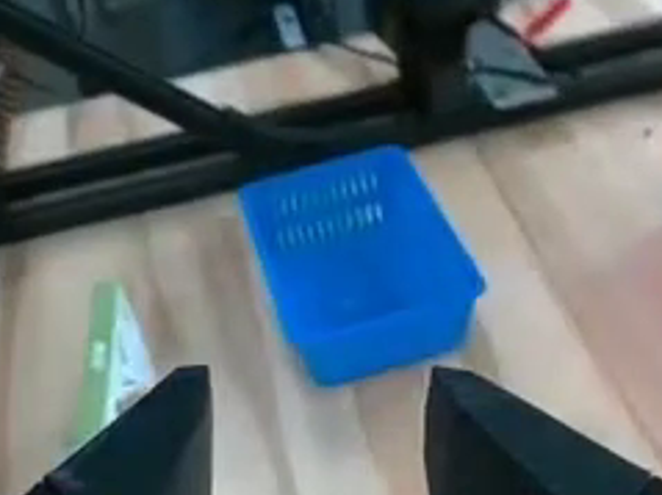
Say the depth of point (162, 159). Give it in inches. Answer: ~27.8 inches.
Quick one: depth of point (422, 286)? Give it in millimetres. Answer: ~575 millimetres.
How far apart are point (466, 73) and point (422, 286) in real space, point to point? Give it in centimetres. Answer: ~19.6 centimetres.
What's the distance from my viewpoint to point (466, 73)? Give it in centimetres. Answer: ~68.7 centimetres.
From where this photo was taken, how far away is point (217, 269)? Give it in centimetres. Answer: ~62.4 centimetres.
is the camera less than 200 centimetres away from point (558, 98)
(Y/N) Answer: Y.
